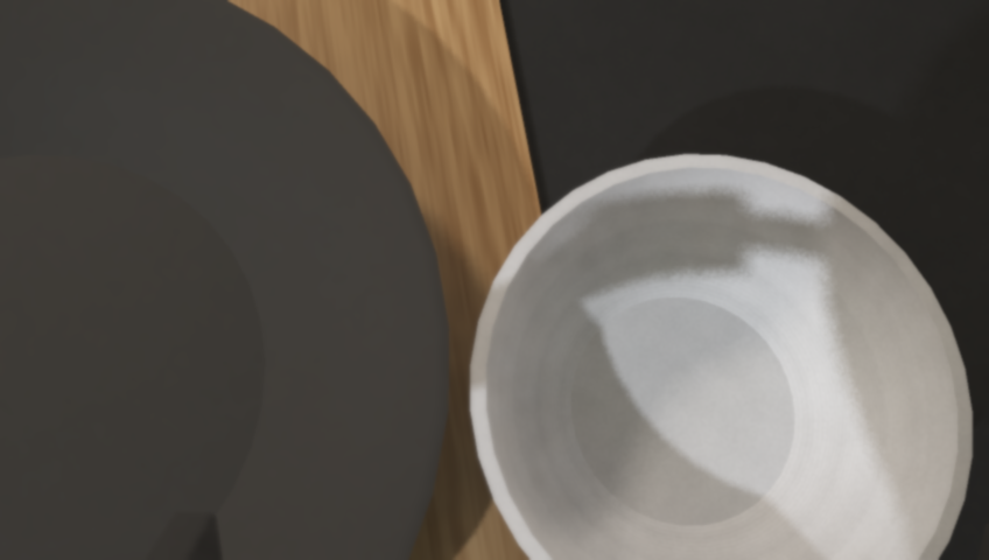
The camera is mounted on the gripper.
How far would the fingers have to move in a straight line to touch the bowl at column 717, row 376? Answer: The separation between the fingertips and the bowl at column 717, row 376 measures 0.090 meters.
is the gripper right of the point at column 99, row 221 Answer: Yes.
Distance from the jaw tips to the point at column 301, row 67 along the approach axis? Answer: The fingertips would draw even with the point at column 301, row 67 after a forward move of 0.096 meters.
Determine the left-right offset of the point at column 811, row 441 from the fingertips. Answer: The left/right gap between the gripper fingers and the point at column 811, row 441 measures 0.056 meters right.
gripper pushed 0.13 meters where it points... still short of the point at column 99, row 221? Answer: No.
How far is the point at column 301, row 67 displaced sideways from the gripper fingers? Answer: The arm's lateral step to align the jaws with the point at column 301, row 67 is 0.059 meters left.
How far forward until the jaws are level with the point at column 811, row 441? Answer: Depth-wise, along the approach, the point at column 811, row 441 lies in front of the fingers by 0.073 meters.
